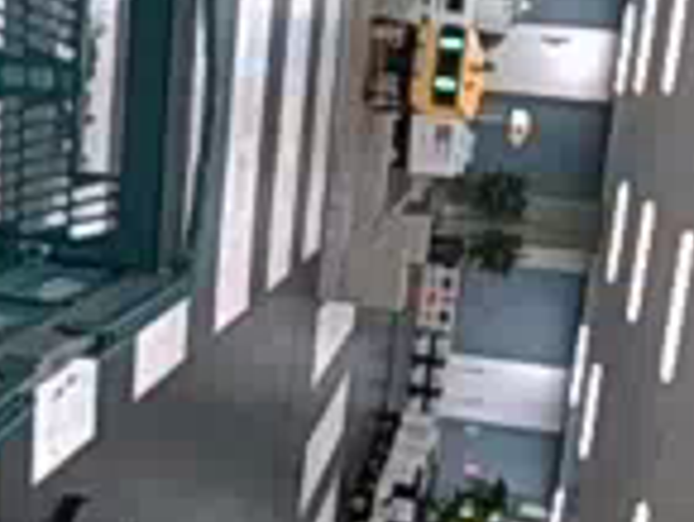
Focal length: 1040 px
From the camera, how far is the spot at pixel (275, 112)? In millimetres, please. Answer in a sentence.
The distance between the lens and the spot at pixel (275, 112) is 4808mm.
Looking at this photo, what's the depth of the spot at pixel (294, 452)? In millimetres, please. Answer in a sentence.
The depth of the spot at pixel (294, 452) is 6540mm.
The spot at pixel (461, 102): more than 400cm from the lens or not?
Yes.
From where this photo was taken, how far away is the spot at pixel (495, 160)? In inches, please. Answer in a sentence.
The distance between the lens and the spot at pixel (495, 160) is 441in.
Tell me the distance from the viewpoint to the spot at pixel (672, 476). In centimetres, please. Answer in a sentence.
The spot at pixel (672, 476) appears at a camera distance of 766cm.
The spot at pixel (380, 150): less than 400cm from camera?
No.
